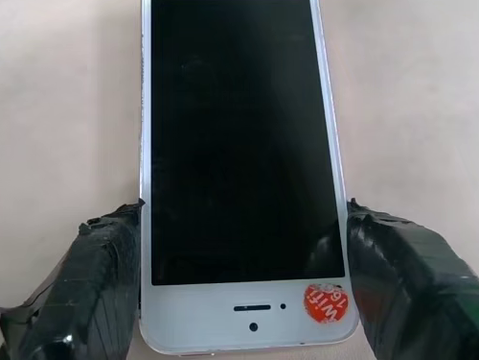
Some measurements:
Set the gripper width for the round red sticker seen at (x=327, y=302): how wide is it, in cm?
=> Approximately 1.1 centimetres
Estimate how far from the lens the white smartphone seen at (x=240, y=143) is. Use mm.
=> Approximately 105 millimetres
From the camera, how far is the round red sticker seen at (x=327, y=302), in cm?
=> Approximately 9.4 centimetres
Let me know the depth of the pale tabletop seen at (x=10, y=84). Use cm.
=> Approximately 11.8 centimetres
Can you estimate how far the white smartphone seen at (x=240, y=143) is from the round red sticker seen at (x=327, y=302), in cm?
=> Approximately 4.7 centimetres
